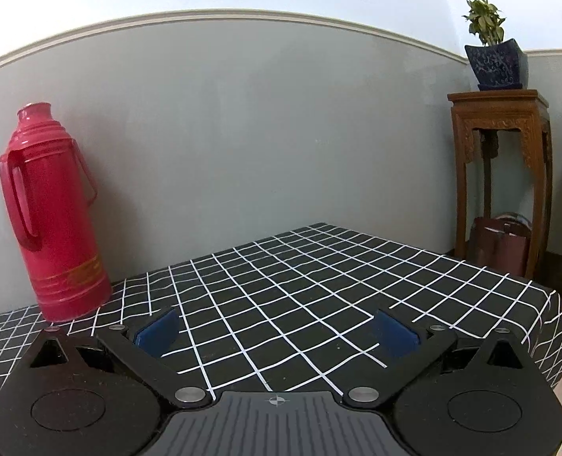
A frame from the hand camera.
> What is the depth value of pixel [417, 451] (meters)? Answer in a sentence.
It's 0.036m away.
> Between pixel [199, 8] and pixel [439, 307], what's the distance (meters)? Tell me briefly.
Approximately 0.733m.
> Estimate the camera's range to pixel [199, 8]. Report lengths in meters. Answer in a sentence.
I'd say 0.521m.
> How far are pixel [266, 21] and pixel [321, 172] from each other (meters)? Tell me briefly.
Straight line: 0.399m.
